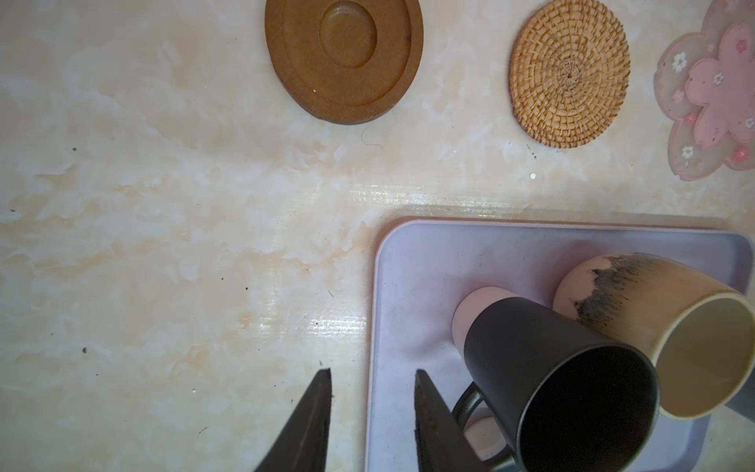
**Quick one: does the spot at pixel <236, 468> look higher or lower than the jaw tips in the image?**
The spot at pixel <236, 468> is lower in the image.

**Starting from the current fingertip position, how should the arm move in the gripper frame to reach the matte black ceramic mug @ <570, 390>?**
Move the gripper 14.1 centimeters right, 8.9 centimeters down and 5.5 centimeters forward.

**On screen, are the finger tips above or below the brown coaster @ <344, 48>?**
The finger tips appear below the brown coaster @ <344, 48> in the image.

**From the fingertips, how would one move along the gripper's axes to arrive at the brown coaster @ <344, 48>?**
Move 1.7 centimeters left, 11.2 centimeters up and 16.3 centimeters forward.

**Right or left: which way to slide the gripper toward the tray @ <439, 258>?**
I'd say right.

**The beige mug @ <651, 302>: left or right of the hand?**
Right!

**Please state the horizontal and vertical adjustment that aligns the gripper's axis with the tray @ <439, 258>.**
In gripper coordinates, pointing the fingers straight at the tray @ <439, 258> calls for a shift of 6.0 centimeters right and 3.3 centimeters down.

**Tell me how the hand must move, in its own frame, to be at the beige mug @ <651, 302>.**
The TCP reaches the beige mug @ <651, 302> after a tool-frame translation of 18.1 centimeters right, 2.6 centimeters down and 6.9 centimeters forward.

